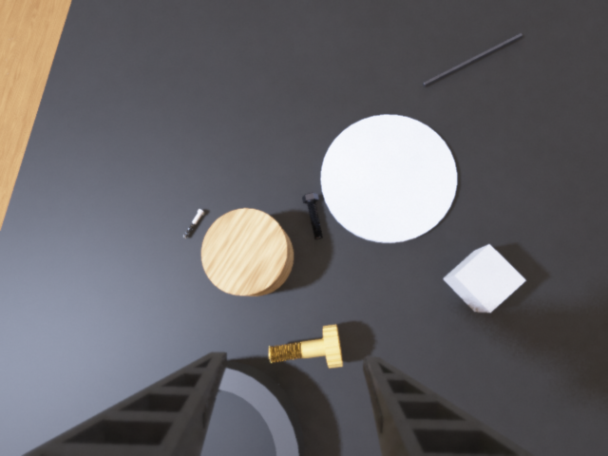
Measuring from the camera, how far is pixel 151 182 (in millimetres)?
276

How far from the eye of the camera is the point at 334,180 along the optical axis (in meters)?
0.257

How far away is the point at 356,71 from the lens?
27.5 cm

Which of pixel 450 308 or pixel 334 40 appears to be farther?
pixel 334 40

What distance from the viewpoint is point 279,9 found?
0.292 m

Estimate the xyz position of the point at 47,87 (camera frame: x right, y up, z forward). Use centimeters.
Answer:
(-20.1, 10.9, 30.1)

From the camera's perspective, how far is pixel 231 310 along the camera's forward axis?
0.825ft

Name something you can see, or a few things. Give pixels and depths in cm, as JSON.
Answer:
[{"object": "cylinder", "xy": [247, 253], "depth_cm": 22.8}, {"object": "coaster", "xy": [389, 179], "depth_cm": 25.3}, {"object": "bolt", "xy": [312, 349], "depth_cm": 22.5}, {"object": "cube", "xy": [484, 279], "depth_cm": 21.3}]

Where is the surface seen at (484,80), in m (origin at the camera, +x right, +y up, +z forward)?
(0.123, 0.101, 0.263)

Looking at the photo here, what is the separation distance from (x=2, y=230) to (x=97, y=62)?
0.145 metres

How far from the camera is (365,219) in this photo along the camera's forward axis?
9.82 inches

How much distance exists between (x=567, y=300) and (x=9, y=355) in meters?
0.362

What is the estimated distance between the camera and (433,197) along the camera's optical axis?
247 mm

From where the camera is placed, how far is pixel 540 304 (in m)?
0.232

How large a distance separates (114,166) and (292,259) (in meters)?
0.150

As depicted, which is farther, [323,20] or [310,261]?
[323,20]

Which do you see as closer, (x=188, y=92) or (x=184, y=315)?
(x=184, y=315)

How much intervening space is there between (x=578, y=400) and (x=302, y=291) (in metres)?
0.170
